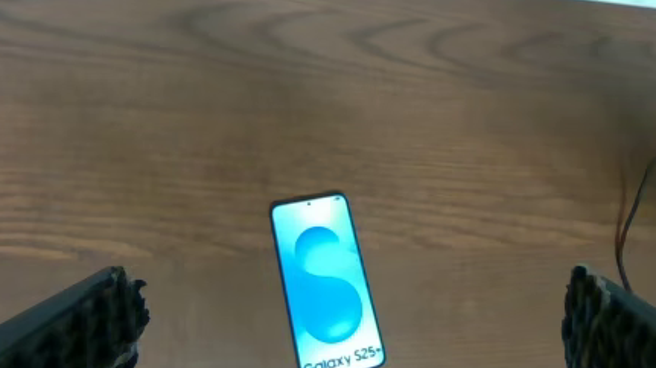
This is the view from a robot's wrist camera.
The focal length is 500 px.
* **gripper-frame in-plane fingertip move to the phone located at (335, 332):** Left 0.02 metres, then down 0.27 metres.
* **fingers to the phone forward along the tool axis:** 0.23 metres.
